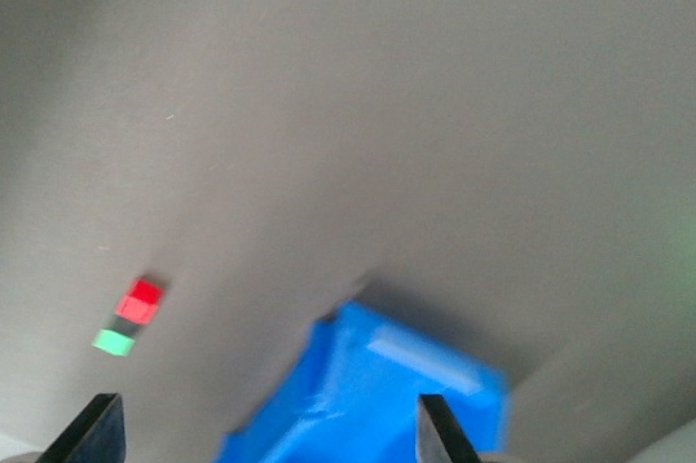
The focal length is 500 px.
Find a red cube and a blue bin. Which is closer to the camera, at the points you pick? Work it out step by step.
Red cube: pixel (139, 305), depth ≈ 55.5 cm
Blue bin: pixel (346, 440), depth ≈ 66.2 cm
Depths: 55.5 < 66.2
Answer: red cube
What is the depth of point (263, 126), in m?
0.457
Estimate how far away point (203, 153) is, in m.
0.470
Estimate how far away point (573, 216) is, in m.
0.499
